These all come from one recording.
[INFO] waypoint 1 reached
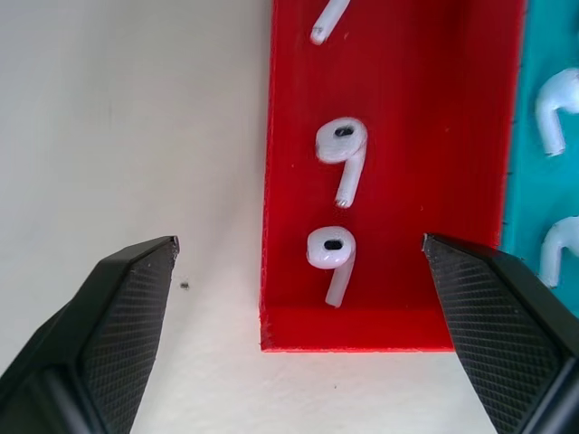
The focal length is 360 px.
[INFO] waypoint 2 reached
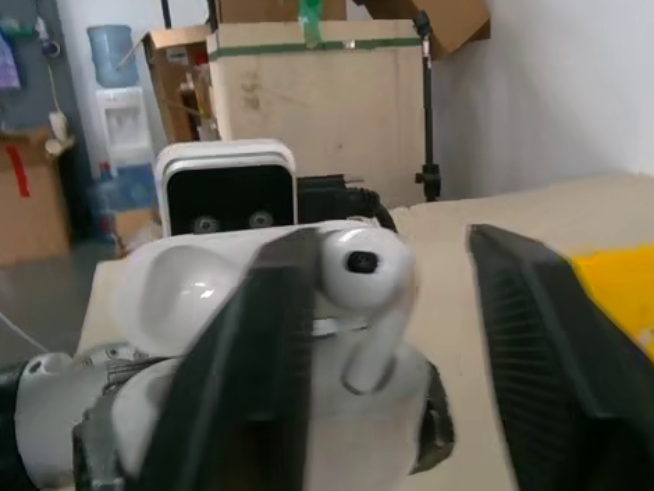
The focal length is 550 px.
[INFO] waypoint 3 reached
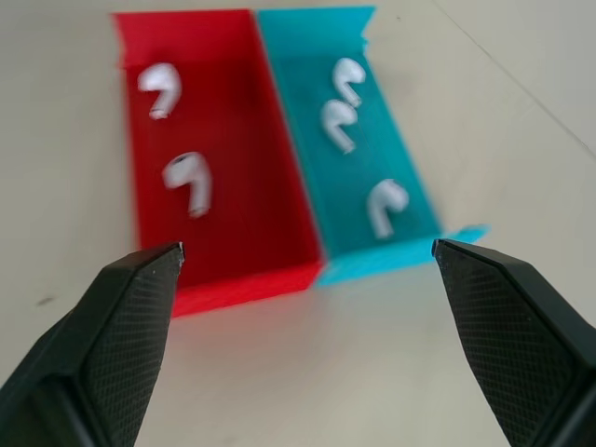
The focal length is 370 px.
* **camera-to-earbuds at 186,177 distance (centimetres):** 20.9
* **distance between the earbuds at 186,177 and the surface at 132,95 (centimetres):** 8.0
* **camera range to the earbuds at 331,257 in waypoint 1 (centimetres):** 13.4
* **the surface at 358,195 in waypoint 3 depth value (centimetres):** 23.0
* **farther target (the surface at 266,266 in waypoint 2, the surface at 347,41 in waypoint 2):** surface at 347,41 in waypoint 2
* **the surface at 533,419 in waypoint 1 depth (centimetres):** 6.2
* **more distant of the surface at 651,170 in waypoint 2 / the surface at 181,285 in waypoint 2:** surface at 651,170 in waypoint 2
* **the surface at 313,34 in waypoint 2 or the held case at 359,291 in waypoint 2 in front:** held case at 359,291 in waypoint 2
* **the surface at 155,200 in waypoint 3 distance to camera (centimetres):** 20.9
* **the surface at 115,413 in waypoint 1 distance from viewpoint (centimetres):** 6.6
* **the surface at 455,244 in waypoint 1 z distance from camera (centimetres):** 8.8
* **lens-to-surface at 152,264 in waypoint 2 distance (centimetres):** 11.3
